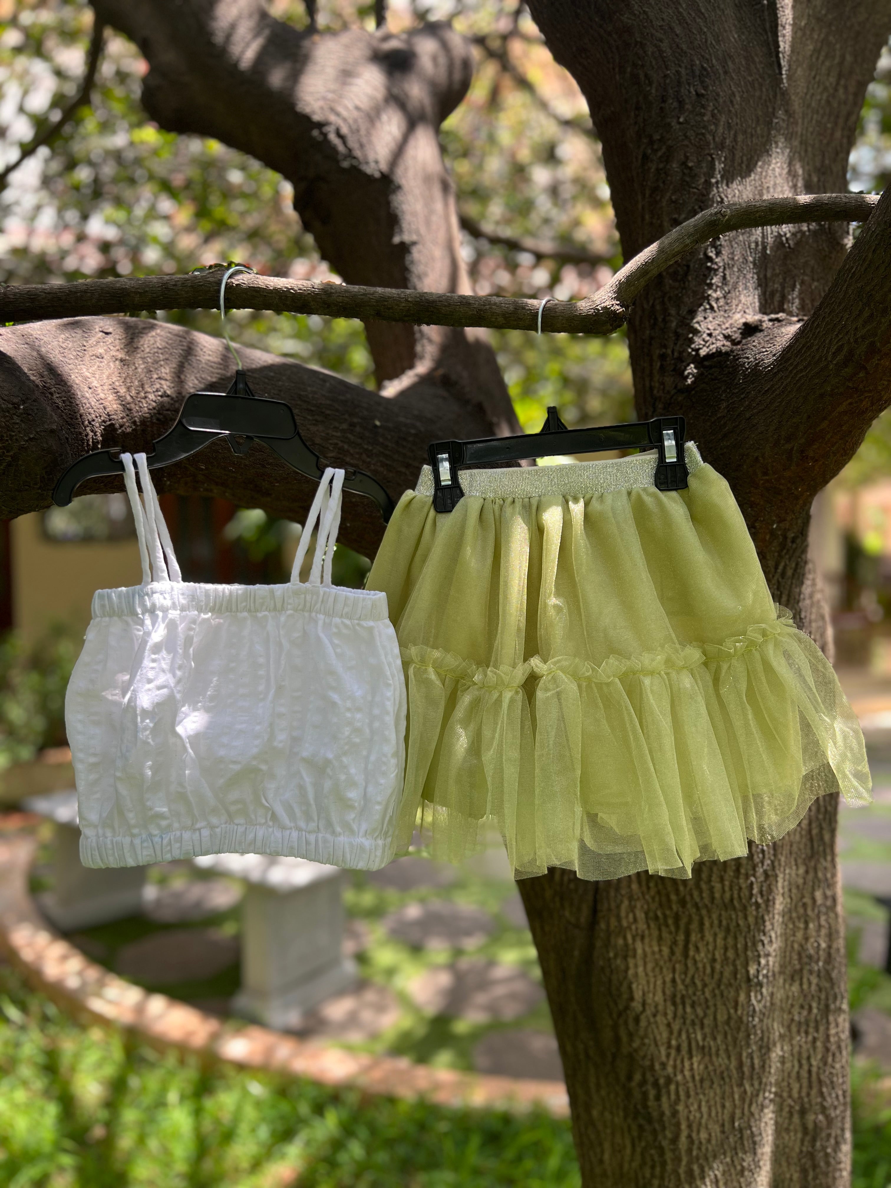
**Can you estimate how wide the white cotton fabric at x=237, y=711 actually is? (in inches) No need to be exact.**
About 11 inches.

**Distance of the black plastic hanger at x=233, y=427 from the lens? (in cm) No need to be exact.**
I'd estimate 116 centimetres.

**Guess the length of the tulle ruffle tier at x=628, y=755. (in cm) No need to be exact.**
Roughly 38 centimetres.

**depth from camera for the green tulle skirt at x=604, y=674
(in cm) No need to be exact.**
About 109 centimetres.

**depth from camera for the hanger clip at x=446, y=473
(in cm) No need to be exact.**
Its depth is about 115 centimetres.

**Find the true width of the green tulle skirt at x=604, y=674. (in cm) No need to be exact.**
45 centimetres wide.

